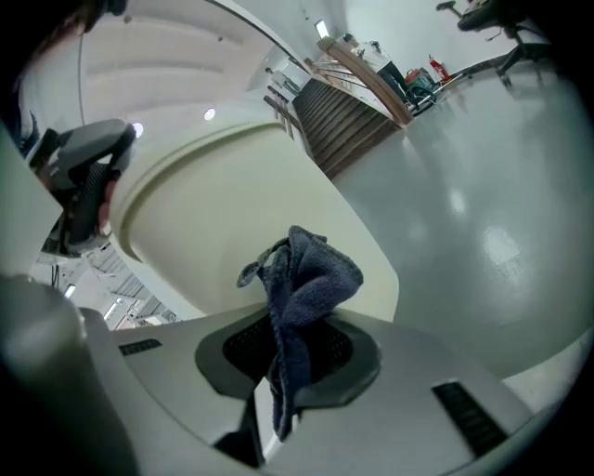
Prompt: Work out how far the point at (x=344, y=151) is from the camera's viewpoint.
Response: 1.684 m

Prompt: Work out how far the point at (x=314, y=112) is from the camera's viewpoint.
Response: 2.595 m

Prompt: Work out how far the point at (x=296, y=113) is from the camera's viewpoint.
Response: 3.387 m

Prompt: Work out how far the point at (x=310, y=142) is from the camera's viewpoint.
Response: 2.397 m

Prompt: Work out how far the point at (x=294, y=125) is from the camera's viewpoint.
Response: 2.888 m

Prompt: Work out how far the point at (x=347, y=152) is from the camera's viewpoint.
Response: 1.580 m

